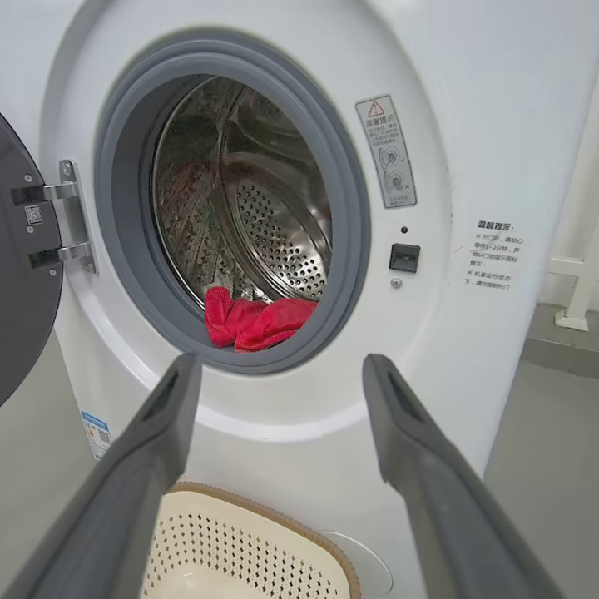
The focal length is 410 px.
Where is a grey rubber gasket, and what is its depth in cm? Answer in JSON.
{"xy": [200, 55], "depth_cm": 34.7}
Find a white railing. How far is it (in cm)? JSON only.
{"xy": [589, 267], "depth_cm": 102.4}
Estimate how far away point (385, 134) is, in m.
0.30
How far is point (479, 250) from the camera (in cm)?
28.3
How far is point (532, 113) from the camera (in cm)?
23.9
